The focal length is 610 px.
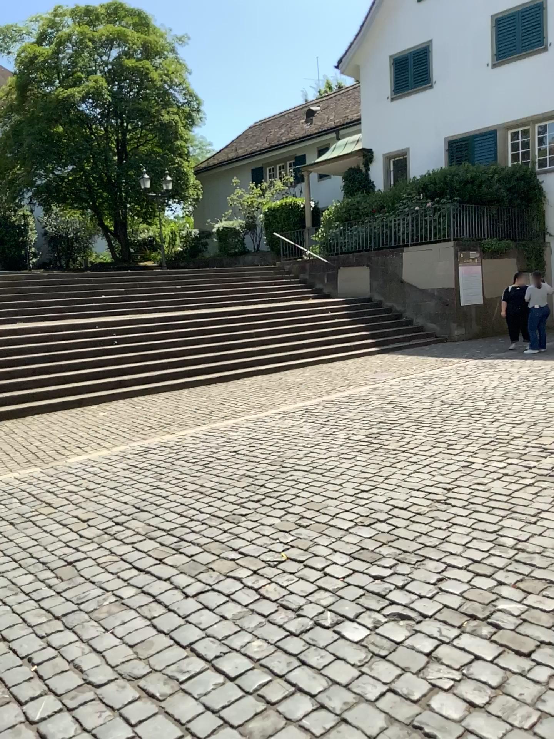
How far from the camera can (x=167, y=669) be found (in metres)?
2.52

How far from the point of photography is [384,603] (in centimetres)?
292

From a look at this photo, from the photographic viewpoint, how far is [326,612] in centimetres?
287

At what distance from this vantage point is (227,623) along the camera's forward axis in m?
2.84

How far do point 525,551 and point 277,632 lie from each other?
1502mm

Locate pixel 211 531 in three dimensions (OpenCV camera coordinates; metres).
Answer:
(-0.45, 1.09, 4.07)

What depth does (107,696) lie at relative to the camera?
2.39 meters

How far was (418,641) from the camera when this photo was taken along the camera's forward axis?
101 inches

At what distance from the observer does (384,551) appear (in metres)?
3.53

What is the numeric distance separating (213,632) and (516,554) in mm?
1687

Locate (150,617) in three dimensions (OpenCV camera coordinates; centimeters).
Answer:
(-62, 121, 294)

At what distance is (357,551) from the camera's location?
3.55m

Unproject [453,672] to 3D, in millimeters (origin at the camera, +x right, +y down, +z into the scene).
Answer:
(672, 1173, 2350)

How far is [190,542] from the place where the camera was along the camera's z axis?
390 cm
